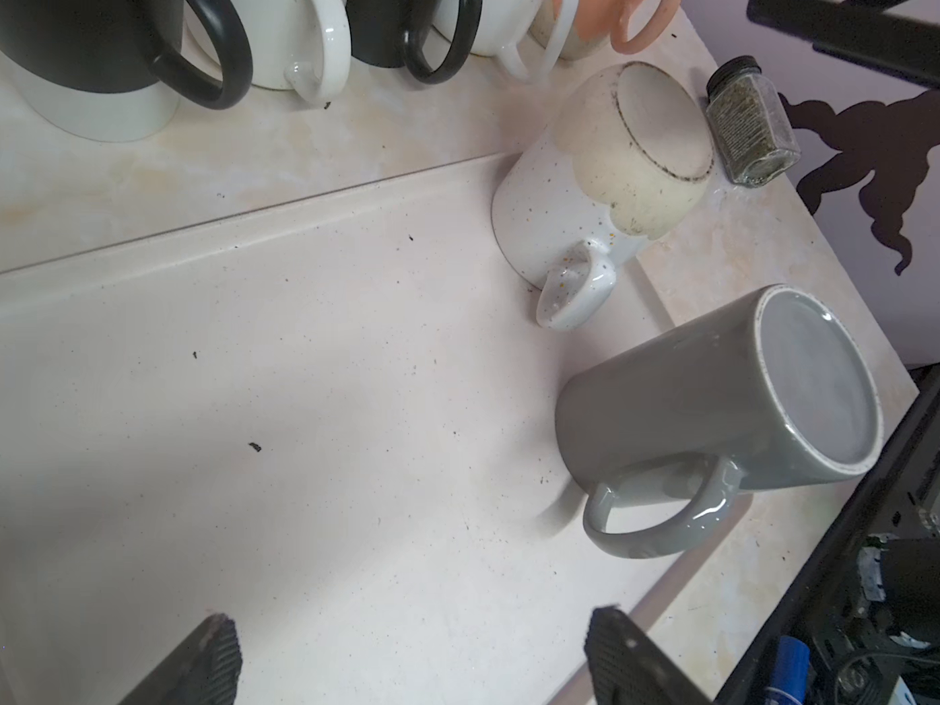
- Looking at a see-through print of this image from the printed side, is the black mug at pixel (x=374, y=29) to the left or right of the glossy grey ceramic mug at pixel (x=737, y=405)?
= left
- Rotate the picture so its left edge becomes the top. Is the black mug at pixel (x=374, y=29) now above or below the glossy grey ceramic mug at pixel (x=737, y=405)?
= above
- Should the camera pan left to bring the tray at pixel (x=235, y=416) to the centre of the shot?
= yes
